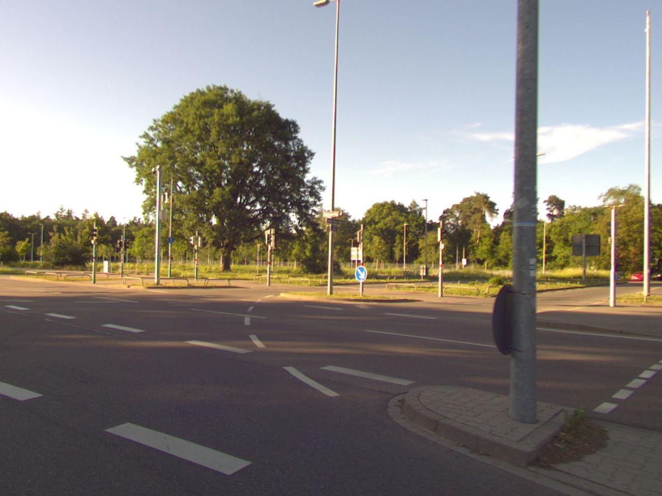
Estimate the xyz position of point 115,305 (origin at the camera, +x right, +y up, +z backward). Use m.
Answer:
(-6.75, -1.73, -14.95)

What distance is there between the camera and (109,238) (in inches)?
2198

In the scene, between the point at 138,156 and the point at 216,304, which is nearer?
the point at 216,304

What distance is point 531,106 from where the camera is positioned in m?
4.43

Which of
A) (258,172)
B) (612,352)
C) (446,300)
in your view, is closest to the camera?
(612,352)

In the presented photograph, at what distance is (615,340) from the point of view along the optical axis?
10.3m

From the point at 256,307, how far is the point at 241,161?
3719 centimetres

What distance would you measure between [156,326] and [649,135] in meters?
26.4

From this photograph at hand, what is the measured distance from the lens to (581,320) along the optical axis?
1323 centimetres

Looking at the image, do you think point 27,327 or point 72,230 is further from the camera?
point 72,230

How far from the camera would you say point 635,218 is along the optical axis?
84.0 metres

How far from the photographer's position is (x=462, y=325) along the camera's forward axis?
1211 cm

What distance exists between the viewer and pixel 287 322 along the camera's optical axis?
1162 centimetres

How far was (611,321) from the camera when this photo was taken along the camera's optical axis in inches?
526

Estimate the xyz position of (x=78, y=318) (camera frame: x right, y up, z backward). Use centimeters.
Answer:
(-605, -164, -1135)

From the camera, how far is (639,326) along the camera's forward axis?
40.5ft

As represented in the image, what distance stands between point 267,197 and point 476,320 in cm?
3781

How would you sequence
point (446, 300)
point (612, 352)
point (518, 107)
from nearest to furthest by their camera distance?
point (518, 107) → point (612, 352) → point (446, 300)

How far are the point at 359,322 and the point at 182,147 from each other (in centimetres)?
4114

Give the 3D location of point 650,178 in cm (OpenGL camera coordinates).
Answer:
(1558, 334, -2691)

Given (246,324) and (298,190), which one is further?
(298,190)

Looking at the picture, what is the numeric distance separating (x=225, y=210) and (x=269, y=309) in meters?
33.6

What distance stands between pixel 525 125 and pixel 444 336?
6011 mm
